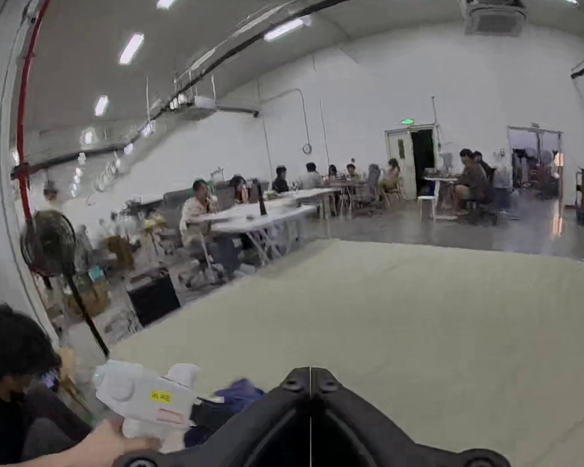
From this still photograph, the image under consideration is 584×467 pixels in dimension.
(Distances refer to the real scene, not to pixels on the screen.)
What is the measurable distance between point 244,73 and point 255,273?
9149mm

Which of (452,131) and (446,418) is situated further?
(452,131)

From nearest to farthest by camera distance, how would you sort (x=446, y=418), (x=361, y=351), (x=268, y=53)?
(x=446, y=418) < (x=361, y=351) < (x=268, y=53)

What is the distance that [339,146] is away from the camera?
7.436m

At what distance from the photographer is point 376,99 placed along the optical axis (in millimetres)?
6324

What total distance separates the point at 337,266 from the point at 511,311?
80.3 centimetres

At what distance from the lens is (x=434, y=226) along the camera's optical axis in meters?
3.563

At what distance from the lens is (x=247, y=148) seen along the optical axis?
936.4 centimetres

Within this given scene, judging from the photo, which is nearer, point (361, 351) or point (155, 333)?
point (361, 351)

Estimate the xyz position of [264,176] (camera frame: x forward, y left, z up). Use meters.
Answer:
(9.536, 1.105, 2.270)

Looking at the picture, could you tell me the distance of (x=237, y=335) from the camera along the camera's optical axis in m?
0.737

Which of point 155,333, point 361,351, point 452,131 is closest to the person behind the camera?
point 361,351

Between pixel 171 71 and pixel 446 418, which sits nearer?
pixel 446 418

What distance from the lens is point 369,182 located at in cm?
478.3

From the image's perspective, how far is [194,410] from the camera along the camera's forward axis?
0.874 feet

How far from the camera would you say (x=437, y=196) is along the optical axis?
3689 mm

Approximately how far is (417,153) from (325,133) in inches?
118.15

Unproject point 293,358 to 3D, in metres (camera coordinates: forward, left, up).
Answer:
(0.591, 0.001, -0.330)

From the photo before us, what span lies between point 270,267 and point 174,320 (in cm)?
59.7

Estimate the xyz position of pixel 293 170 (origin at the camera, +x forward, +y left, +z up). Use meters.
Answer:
(8.679, -0.052, 2.284)

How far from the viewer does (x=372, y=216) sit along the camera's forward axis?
488.4cm

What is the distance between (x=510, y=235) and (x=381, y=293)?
3.377 m

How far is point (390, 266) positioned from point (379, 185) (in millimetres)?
4200
